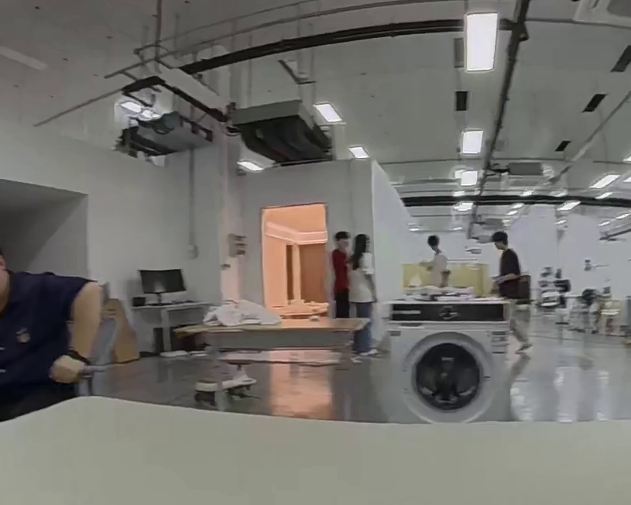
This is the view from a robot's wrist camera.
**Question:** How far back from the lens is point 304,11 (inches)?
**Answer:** 245.5 inches.

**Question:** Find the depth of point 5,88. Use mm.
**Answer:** 6839 millimeters.

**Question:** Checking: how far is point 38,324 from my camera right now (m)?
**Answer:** 1.488 meters.

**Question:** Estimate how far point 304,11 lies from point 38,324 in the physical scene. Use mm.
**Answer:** 6254 millimeters.

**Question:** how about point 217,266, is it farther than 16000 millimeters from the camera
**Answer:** No.

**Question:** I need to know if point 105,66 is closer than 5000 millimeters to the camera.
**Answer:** No.

